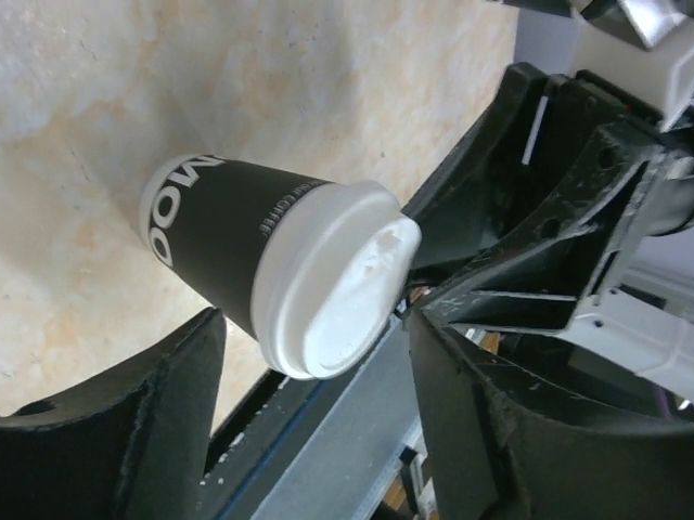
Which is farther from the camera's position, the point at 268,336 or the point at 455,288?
the point at 455,288

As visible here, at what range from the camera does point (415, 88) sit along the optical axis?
0.416 m

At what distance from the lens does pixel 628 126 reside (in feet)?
0.602

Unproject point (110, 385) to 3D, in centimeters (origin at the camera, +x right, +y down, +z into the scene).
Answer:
(-4.4, 2.3, 8.3)

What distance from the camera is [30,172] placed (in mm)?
181

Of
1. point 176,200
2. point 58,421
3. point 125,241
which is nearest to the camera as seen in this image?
point 58,421

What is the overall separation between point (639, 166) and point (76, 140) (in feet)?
0.730

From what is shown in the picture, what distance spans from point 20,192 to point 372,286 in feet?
0.488

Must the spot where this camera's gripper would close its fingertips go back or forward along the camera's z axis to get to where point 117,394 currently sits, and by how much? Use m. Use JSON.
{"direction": "back", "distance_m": 0.071}

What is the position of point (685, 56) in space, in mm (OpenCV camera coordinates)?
(120, -72, 173)

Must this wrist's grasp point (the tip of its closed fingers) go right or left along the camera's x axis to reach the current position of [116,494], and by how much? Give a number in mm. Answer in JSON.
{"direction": "left", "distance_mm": 27}

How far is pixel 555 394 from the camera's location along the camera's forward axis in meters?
0.084

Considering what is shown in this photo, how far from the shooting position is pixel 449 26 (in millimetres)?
423

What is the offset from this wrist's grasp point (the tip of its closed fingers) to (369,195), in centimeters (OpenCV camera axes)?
(1.8, -4.4, 3.3)

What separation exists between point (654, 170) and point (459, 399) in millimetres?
133

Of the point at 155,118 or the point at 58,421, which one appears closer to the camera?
the point at 58,421

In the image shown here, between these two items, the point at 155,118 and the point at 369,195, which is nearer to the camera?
the point at 369,195

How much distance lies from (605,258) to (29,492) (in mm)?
215

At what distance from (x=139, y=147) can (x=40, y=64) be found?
0.181 ft

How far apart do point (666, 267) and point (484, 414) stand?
0.772 metres

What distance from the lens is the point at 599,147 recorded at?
18.3cm

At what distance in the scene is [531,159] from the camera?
23.6 centimetres

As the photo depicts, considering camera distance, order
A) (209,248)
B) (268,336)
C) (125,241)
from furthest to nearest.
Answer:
(125,241) > (209,248) > (268,336)

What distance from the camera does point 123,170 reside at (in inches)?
8.45

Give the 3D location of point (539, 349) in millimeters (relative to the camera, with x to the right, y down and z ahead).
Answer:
(1634, 763, 4103)

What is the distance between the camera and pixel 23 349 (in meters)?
0.206

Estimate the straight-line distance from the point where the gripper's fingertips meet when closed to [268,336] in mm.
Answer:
27
